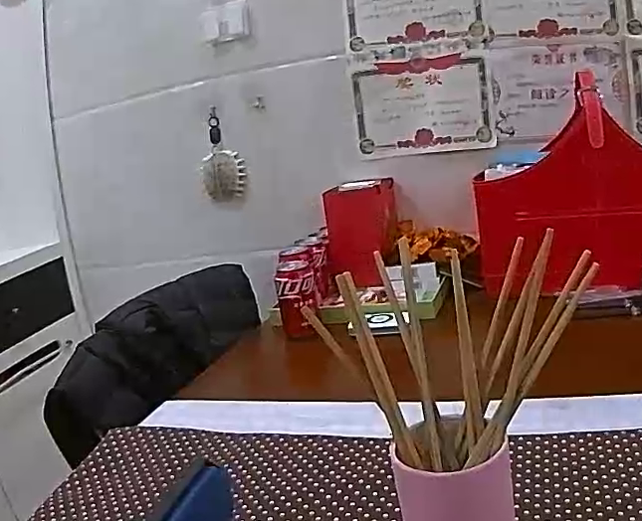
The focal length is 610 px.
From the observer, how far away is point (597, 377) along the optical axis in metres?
0.658

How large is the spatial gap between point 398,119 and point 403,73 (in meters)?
0.094

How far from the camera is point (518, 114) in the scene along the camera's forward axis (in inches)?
43.59

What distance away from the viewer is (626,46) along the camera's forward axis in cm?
100.3

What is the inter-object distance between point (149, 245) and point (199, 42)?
0.490 m

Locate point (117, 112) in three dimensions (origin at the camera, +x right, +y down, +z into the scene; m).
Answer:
(-0.509, -0.355, 1.423)

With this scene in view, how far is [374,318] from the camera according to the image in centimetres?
97.6

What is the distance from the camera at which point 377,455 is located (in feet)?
1.928

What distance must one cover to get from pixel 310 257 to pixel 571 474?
2.176 feet

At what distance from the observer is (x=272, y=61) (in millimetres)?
1257

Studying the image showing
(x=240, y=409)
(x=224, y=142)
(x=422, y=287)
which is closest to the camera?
(x=240, y=409)

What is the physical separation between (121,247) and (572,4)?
1.168m

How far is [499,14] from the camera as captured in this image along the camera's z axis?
1075mm

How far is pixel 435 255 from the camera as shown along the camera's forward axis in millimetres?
1084

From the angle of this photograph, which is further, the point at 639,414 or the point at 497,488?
the point at 639,414

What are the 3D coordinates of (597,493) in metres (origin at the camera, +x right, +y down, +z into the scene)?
(0.223, 0.196, 0.448)

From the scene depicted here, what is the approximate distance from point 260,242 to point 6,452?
2.622 feet

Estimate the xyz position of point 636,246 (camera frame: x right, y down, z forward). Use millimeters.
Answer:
(501, -27, 893)

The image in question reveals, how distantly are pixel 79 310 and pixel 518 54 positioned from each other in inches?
49.35

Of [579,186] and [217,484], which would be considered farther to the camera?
[579,186]

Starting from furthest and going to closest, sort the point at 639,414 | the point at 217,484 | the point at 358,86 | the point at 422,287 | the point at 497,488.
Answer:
the point at 358,86 → the point at 422,287 → the point at 639,414 → the point at 497,488 → the point at 217,484

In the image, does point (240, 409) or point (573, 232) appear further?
point (573, 232)

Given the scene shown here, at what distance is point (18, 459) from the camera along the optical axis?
1.316 m
